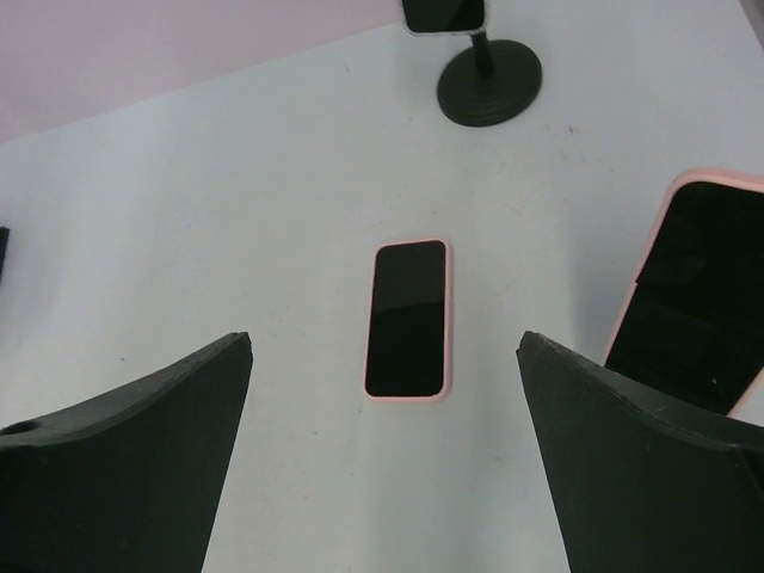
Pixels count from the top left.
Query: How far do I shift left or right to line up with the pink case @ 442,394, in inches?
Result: 1.8 in right.
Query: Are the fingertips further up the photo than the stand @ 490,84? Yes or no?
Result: No.
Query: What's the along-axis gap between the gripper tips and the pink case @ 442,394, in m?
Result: 0.092 m.
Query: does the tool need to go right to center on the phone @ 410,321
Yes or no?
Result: Yes.
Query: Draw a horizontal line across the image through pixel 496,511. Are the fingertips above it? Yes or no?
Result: Yes.
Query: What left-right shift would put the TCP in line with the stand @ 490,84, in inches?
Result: 4.3 in right.
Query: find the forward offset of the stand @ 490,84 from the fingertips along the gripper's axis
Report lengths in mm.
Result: 391 mm.
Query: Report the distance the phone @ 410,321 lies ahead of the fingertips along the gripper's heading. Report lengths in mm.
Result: 156 mm.
